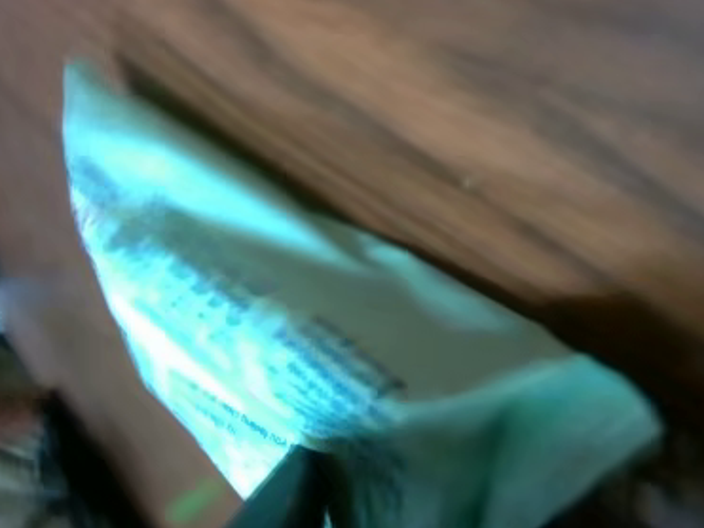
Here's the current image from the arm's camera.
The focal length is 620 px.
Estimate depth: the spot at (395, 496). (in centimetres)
7.8
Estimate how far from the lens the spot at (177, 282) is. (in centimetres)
10.9
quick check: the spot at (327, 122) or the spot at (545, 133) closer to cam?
spot at (545, 133)
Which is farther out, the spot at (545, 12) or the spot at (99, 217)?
spot at (99, 217)
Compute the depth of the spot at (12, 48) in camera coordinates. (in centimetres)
19.5
